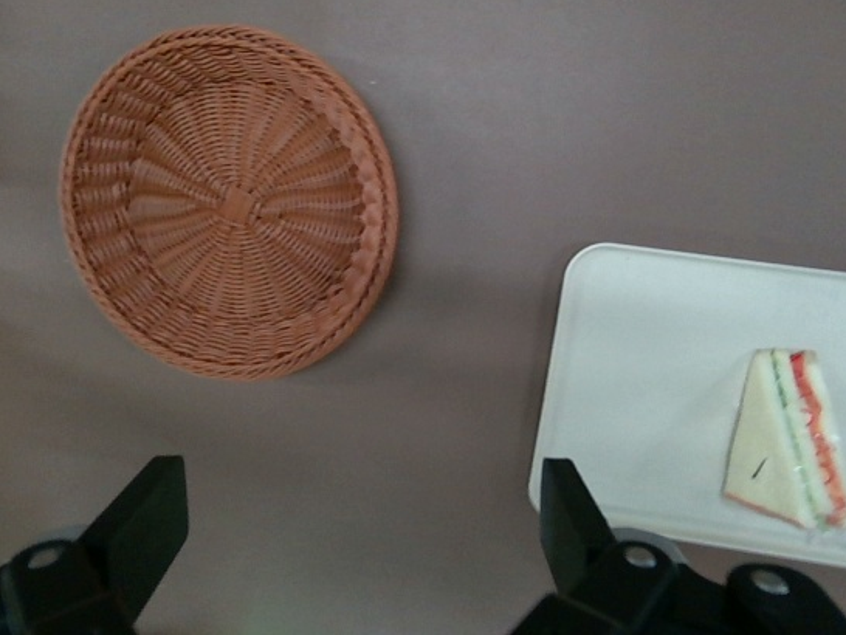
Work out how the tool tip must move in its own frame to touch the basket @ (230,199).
Left 14.8 cm, up 5.4 cm, forward 38.3 cm.
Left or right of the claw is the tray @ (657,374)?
Right.
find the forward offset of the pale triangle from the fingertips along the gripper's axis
Approximately 28.9 cm.
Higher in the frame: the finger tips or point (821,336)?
Point (821,336).
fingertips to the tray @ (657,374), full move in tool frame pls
Right 23.2 cm, down 10.0 cm, forward 35.8 cm.
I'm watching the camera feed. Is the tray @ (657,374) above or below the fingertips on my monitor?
Above.
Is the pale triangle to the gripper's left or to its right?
Right.
